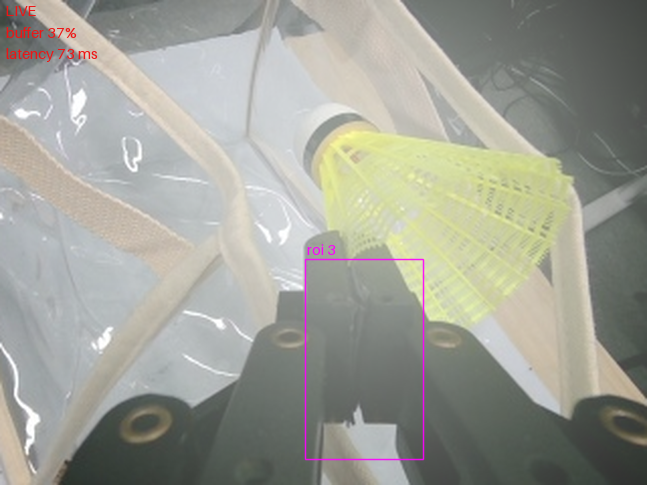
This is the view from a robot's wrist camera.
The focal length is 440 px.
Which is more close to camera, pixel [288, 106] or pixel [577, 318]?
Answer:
Pixel [577, 318]
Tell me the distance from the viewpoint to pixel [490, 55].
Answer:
147.6 cm
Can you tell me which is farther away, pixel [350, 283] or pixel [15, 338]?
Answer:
Pixel [15, 338]
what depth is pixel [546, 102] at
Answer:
158.9 cm
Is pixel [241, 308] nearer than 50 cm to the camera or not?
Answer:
Yes
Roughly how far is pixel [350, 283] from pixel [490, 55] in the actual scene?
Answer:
161.9 cm
